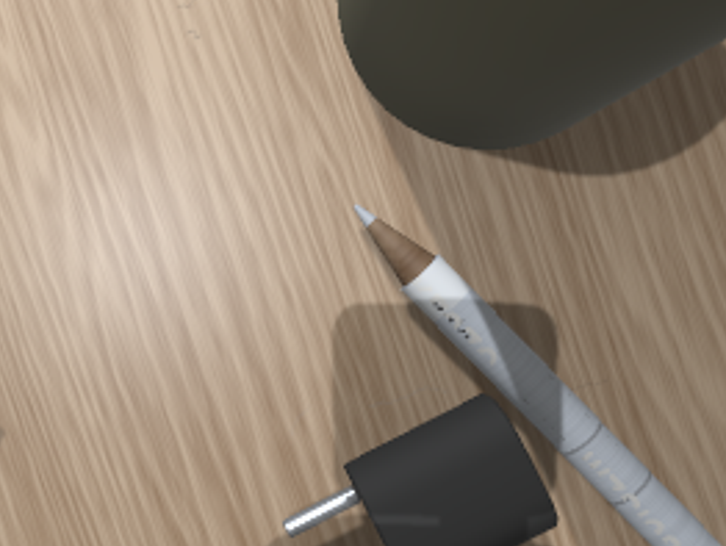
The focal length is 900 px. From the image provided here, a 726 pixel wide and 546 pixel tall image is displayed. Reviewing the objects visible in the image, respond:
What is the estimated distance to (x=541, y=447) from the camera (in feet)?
0.707

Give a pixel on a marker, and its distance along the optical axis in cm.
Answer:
[583,439], 20.5 cm

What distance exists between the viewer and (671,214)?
8.69 inches

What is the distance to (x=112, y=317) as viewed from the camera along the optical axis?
20.4cm

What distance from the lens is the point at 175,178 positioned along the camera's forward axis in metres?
0.207

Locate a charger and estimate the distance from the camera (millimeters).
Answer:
[439, 500], 189 millimeters

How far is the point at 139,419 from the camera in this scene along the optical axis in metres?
0.204

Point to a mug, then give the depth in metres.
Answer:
(574, 1), 0.122 metres

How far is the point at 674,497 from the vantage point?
8.29 inches

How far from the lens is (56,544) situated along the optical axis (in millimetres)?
201

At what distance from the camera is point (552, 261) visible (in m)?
0.217
